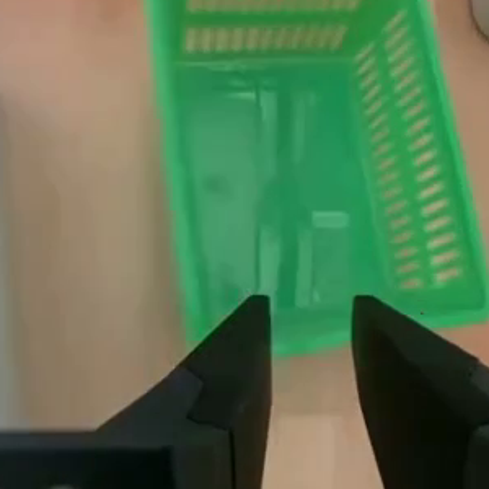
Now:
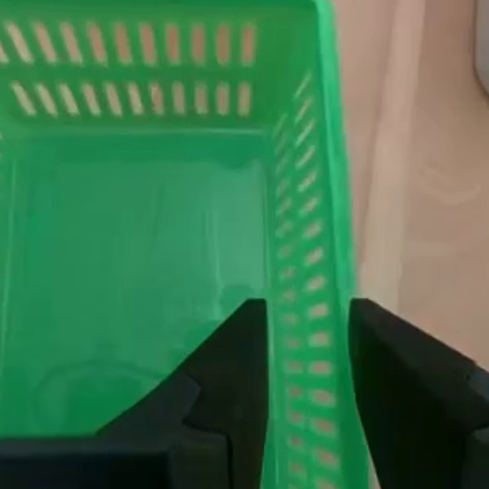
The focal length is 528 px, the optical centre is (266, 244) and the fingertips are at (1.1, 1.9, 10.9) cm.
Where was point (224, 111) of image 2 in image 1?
[321, 45]
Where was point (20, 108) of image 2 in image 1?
[184, 47]
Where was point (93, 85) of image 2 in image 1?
[244, 28]
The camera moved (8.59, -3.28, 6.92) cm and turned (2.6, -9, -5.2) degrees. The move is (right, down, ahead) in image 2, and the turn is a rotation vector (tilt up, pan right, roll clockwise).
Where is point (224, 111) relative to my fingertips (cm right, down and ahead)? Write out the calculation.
Same point in image 1: (321, 45)
Lens distortion: small
With the camera's turn undone = (321, 45) rotated by (-2.6, 9, 5.2) degrees = (423, 76)
Disparity in x = 423 - 224 = 199 px
Pixels from centre = 423 - 266 = 157 px
Depth = (focal length * move right - pixels from centre * move ahead) / disparity = (528 * 8.59 - 157 * 6.92) / 199 = (4535.52 - 1086.44) / 199 = 3449.08 / 199 = 17.3 cm
Right of the camera = (x - centre x) * depth / focal length = (224 - 266) * 17.3 / 528 = -1.4 cm
Down from the camera = (y - centre y) * depth / focal length = (111 - 244) * 17.3 / 528 = -4.4 cm
From the fingertips = (right, down, depth) - fingertips = (-1.4, -4.4, 17.3) - (1.1, 1.9, 10.9) = (-2.5, -6.3, 6.4) cm
Between the fingers? no
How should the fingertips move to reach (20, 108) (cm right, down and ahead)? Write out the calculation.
Same point in image 1: (184, 47)
Lens distortion: small
With the camera's turn undone = (184, 47) rotated by (-2.6, 9, 5.2) degrees = (285, 73)
Disparity in x = 285 - 20 = 265 px
Pixels from centre = 285 - 266 = 19 px
Depth = (focal length * move right - pixels from centre * move ahead) / disparity = (528 * 8.59 - 19 * 6.92) / 265 = (4535.52 - 131.48) / 265 = 4404.04 / 265 = 16.6 cm
Right of the camera = (x - centre x) * depth / focal length = (20 - 266) * 16.6 / 528 = -7.7 cm
Down from the camera = (y - centre y) * depth / focal length = (108 - 244) * 16.6 / 528 = -4.3 cm
From the fingertips = (right, down, depth) - fingertips = (-7.7, -4.3, 16.6) - (1.1, 1.9, 10.9) = (-8.8, -6.2, 5.7) cm
Between the fingers? no
